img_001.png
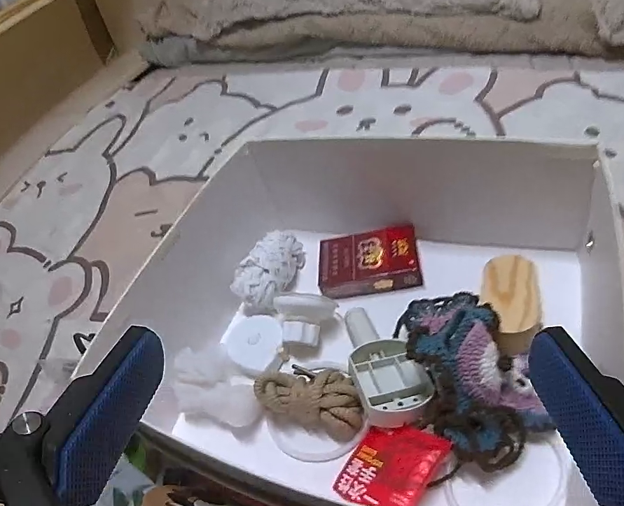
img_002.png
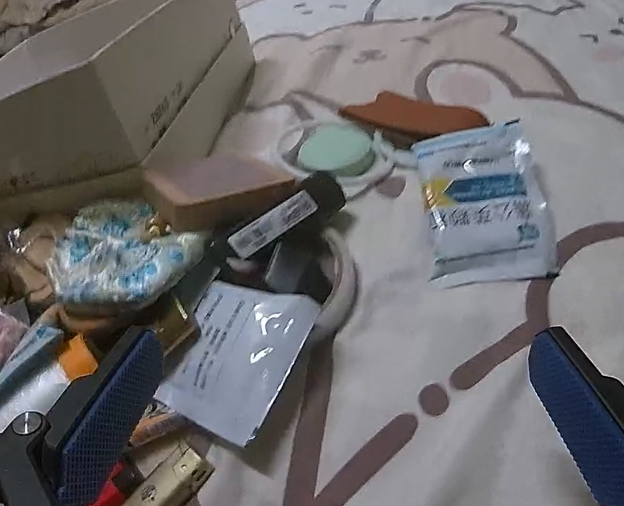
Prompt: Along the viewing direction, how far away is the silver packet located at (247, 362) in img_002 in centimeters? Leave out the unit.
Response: 16.9

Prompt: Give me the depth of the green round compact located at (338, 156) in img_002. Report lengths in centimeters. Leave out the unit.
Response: 27.5

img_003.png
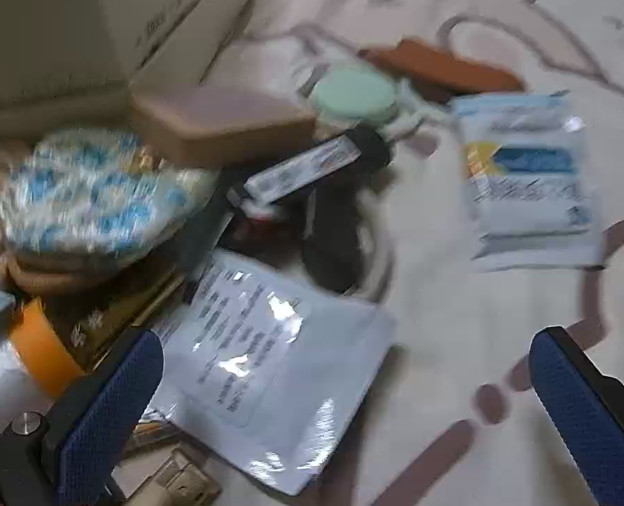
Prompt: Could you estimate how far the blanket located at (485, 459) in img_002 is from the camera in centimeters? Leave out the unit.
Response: 13.7

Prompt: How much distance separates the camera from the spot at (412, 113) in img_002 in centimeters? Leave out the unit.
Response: 27.9

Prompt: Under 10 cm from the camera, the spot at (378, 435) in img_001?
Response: no

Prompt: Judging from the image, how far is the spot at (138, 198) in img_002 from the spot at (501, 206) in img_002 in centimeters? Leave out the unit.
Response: 20.5

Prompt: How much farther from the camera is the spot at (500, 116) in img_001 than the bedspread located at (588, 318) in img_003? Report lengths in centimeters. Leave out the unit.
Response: 34.2

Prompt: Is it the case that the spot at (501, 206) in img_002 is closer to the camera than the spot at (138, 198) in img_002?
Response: yes

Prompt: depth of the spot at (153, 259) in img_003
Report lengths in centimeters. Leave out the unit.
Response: 14.5

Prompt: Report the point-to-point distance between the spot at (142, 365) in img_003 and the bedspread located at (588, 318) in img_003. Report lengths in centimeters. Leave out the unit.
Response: 15.7

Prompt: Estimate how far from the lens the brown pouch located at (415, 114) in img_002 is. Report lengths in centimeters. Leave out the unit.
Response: 27.8

